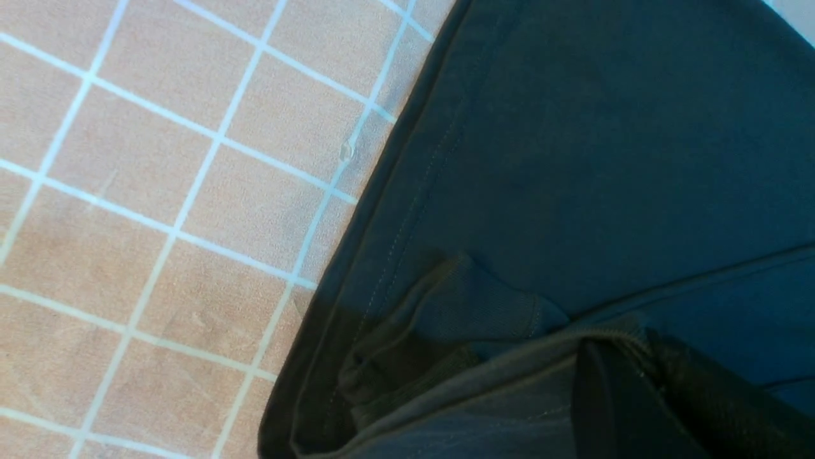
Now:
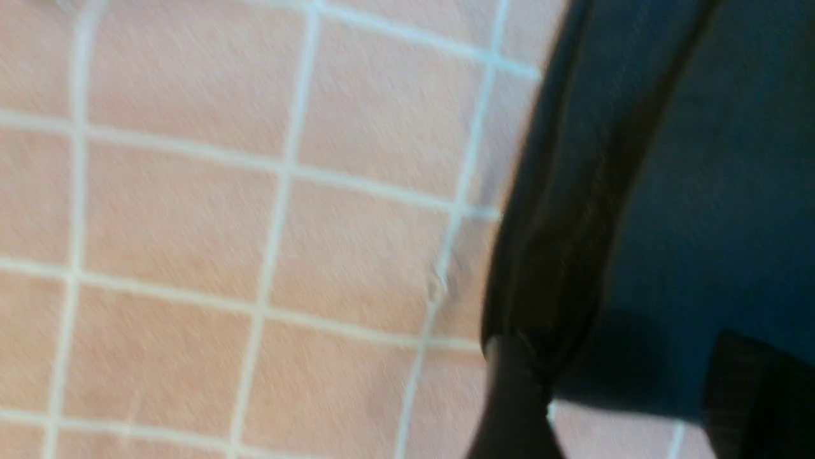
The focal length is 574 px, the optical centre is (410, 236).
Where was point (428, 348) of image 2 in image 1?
[332, 194]
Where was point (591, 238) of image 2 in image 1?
[452, 151]
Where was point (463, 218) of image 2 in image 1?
[372, 110]
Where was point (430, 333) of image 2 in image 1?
[335, 183]
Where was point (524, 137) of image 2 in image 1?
[419, 72]
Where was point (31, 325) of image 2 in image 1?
[47, 100]
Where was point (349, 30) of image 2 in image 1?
out of view
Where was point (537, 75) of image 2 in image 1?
[432, 35]
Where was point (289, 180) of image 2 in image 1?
[261, 53]
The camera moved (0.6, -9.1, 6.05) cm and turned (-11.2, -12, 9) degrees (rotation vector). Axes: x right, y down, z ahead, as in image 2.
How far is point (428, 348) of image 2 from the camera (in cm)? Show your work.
Same point in image 1: (332, 194)
Lens distortion: small
Corrected for the turn = (332, 194) rotated by (11.2, 12, -9) degrees = (437, 83)
Disparity in y = 83 - 348 = -265 px
Pixels from centre = 83 - 236 = -153 px
Depth = (focal length × move down - pixels from centre × move ahead) / disparity = (574 × (-9.1) - (-153) × 6.05) / (-265) = (-5223.4 - (-925.65)) / (-265) = -4297.75 / (-265) = 16.2 cm
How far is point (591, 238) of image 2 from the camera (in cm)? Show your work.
Same point in image 1: (452, 151)
Lens distortion: small
Corrected for the turn = (452, 151) rotated by (11.2, 12, -9) degrees = (557, 10)
Disparity in y = 10 - 238 = -228 px
Pixels from centre = 10 - 236 = -226 px
Depth = (focal length × move down - pixels from centre × move ahead) / disparity = (574 × (-9.1) - (-226) × 6.05) / (-228) = (-5223.4 - (-1367.3)) / (-228) = -3856.1 / (-228) = 16.9 cm
